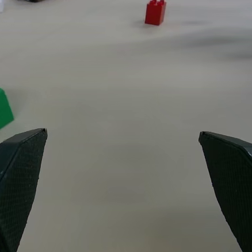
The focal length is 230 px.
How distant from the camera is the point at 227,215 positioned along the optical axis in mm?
81

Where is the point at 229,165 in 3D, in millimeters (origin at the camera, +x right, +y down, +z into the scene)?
(36, 14, 82)

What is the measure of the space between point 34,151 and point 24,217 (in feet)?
0.078

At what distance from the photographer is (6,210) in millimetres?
60

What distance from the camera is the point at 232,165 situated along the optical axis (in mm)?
80

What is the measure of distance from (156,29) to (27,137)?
0.403 m

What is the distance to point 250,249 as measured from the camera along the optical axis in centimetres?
7.0

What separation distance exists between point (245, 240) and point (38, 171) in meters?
0.077

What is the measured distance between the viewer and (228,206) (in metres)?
0.081

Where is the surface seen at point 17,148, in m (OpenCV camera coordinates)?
(-0.034, 0.007, 0.069)

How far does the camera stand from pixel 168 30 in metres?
0.424

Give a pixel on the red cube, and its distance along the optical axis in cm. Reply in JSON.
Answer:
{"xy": [155, 11], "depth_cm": 43.2}

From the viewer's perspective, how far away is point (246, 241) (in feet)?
0.236

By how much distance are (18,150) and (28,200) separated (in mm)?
19

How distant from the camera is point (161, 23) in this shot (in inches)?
17.71
